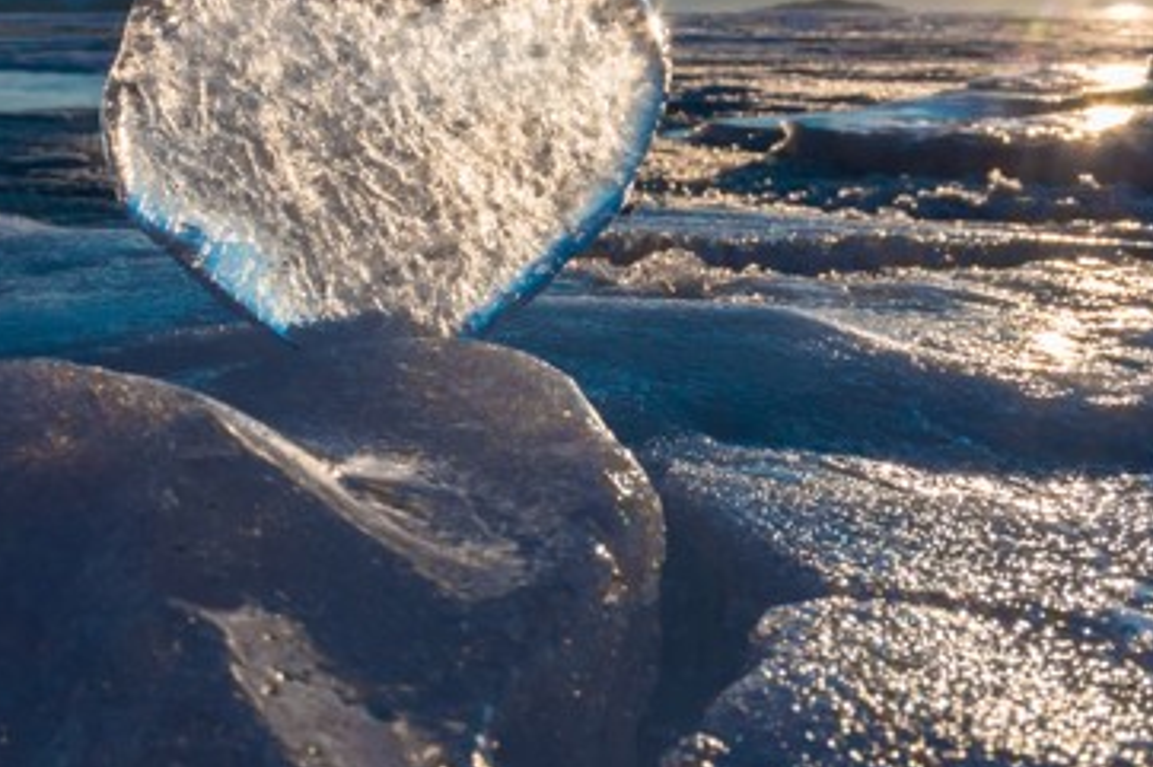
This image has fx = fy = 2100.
Does the camera see point (x=504, y=622) from a shorter distance than the ice heart? Return a boolean.

True

distance camera point (x=192, y=46)
I need it in millimeters.

Looks like 679 mm.

Camera-to-point (x=109, y=704) range (millimeters)?

About 415 mm from the camera.

Let me know whether point (x=214, y=141) is farther from the camera than 500 mm. Return a boolean.

True

Distance between point (x=504, y=622) and the ice heart at (x=383, y=119) please
I need it in millimeters.

Close to 271 mm.

